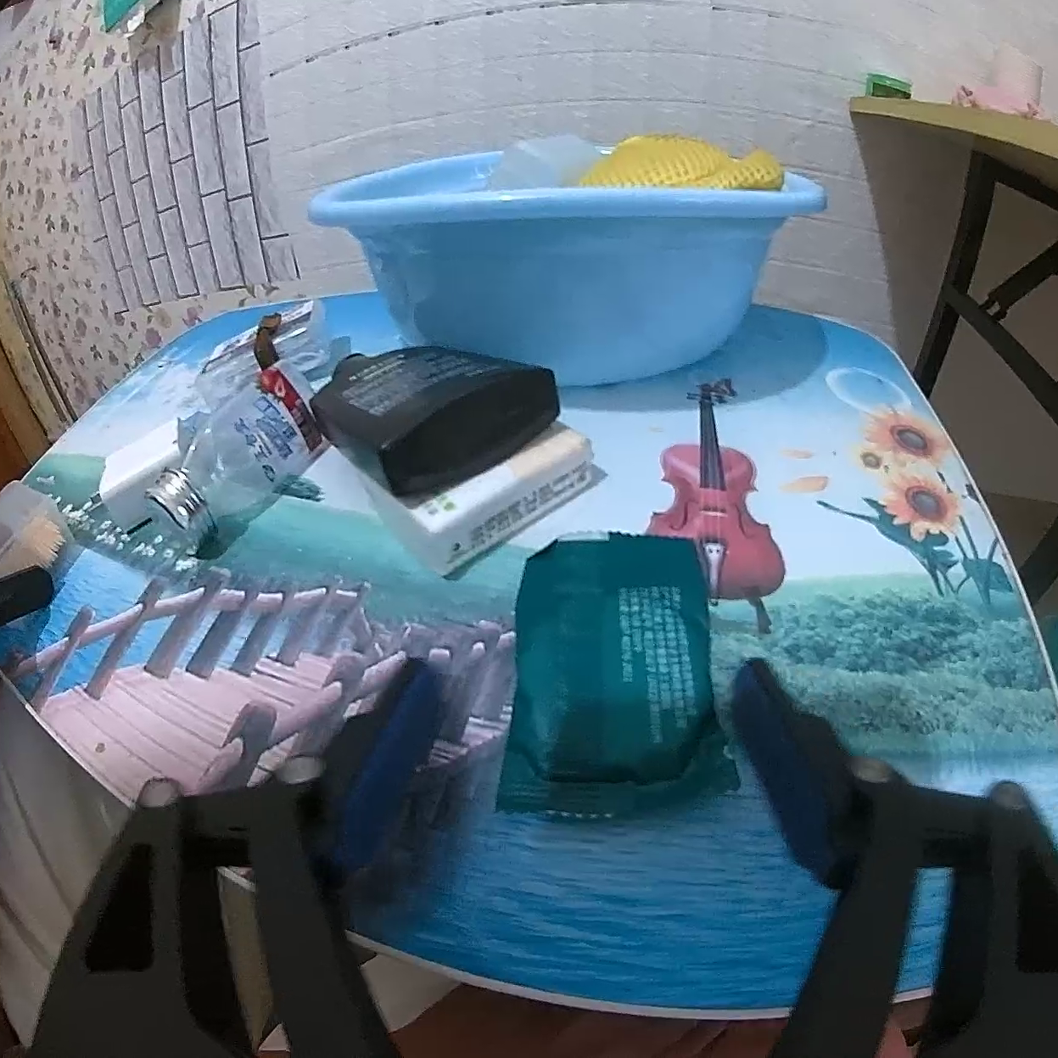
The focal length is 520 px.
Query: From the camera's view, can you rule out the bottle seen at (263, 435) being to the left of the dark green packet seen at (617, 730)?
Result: no
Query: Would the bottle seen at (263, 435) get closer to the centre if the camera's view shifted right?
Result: no
